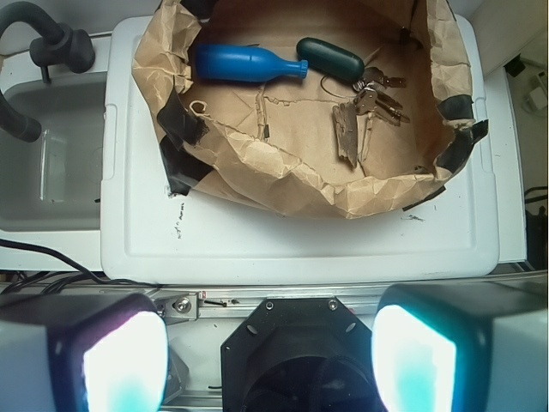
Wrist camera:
Is the blue bottle at (244, 63) further back in the scene than the paper basket at (283, 172)? (yes/no) Answer: yes
I want to know how far the white lid at (292, 244) is from the camera. Answer in centimetres. Answer: It's about 28.5 cm away.
How much distance separates the camera from the spot at (398, 96) in centimetres? Answer: Depth: 28.9 cm.
please estimate depth for the spot at (214, 150)
Answer in centimetres. Answer: It's about 18.1 cm away.
